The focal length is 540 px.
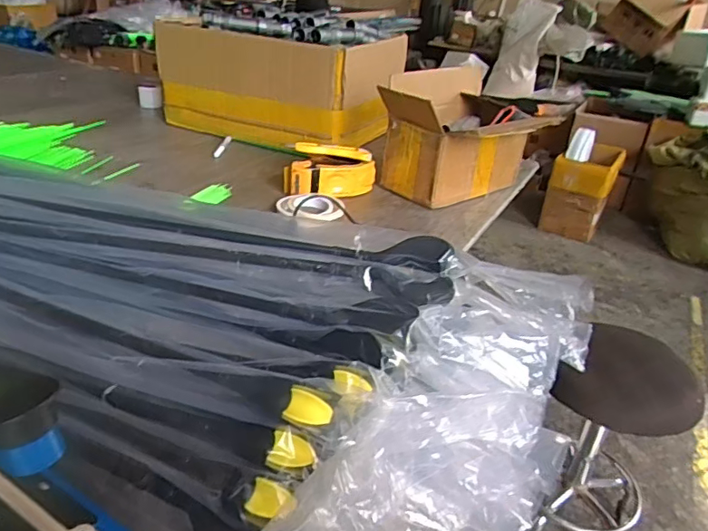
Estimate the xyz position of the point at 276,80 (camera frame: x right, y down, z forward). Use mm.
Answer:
(-155, -368, 1080)

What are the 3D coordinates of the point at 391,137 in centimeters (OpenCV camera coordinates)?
(6.5, -22.6, 95.8)

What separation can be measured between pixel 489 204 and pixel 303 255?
540mm

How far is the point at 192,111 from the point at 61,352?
0.87 m

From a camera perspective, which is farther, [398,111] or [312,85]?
[312,85]

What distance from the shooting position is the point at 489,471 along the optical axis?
401mm

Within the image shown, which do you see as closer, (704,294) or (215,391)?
(215,391)

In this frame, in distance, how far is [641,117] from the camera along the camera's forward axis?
2.53 metres

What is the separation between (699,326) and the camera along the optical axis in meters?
1.77

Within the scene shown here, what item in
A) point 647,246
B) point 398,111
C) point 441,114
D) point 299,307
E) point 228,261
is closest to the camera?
point 299,307

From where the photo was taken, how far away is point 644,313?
1.88 m

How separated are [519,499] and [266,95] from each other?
36.25 inches

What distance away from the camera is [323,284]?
0.56m

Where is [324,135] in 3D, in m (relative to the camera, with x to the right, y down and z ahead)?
(-0.061, -0.266, 1.114)

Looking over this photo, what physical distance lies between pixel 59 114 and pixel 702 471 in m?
1.78

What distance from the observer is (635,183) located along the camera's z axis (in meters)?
2.39

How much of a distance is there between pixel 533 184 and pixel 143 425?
250.8 cm

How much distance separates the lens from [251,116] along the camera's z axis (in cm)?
114.5

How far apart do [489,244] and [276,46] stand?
1499 mm

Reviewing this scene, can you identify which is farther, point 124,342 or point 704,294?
point 704,294

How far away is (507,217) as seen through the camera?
2454 millimetres

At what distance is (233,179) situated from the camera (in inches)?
39.42

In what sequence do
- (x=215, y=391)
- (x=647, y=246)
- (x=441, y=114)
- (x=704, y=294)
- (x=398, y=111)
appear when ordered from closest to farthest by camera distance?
(x=215, y=391) → (x=398, y=111) → (x=441, y=114) → (x=704, y=294) → (x=647, y=246)
